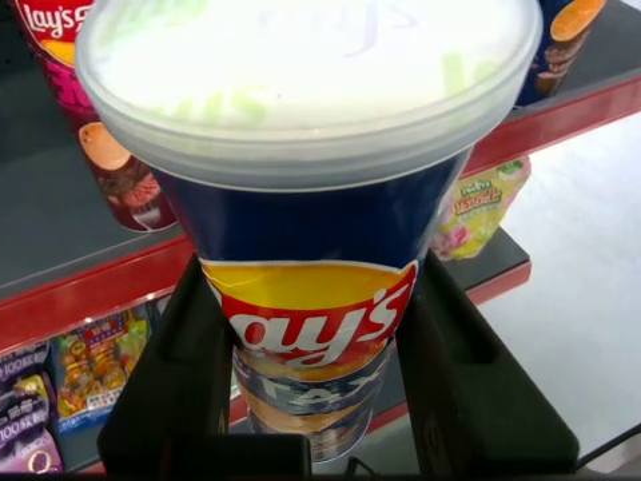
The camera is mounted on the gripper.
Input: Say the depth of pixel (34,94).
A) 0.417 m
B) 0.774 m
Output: A)
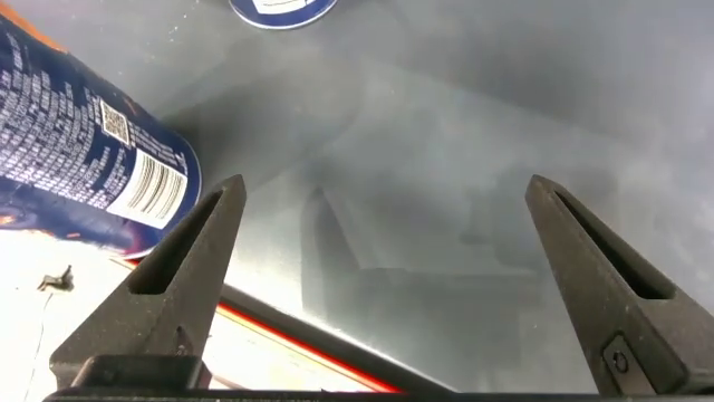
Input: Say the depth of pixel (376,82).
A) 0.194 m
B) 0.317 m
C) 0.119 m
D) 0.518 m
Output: A)
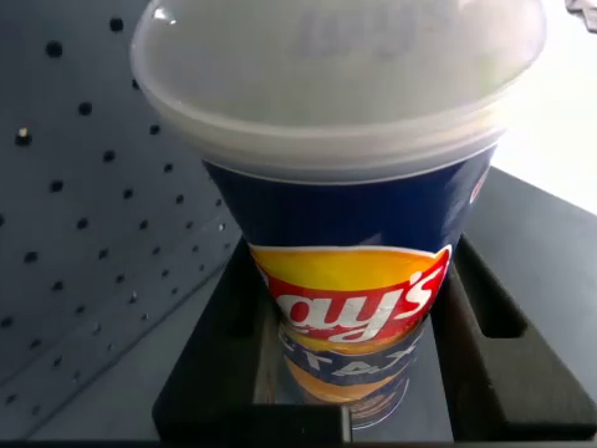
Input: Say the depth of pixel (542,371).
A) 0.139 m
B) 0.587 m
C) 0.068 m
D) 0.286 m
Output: C)
